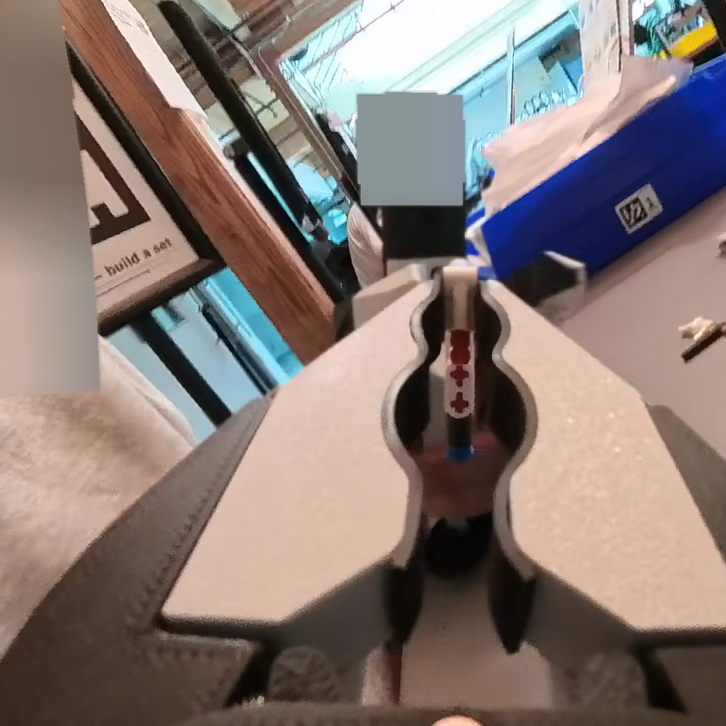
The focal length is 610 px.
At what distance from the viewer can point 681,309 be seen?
360mm

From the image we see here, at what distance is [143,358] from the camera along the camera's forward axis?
296.9 cm

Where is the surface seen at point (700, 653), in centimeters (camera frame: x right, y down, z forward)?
(3.4, 2.9, 5.8)

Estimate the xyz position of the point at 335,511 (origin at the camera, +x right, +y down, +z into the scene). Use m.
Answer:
(-0.003, 0.018, 0.078)

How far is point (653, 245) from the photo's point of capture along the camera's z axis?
51.4 cm

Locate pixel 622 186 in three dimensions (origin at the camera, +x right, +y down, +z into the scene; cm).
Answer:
(24.2, -16.5, 52.3)

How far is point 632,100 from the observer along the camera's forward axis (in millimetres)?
512

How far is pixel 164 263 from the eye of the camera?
75.0 centimetres

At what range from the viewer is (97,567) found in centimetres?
7.6

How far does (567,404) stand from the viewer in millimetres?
90

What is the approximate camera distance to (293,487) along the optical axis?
0.083 m

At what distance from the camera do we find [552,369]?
9.8cm
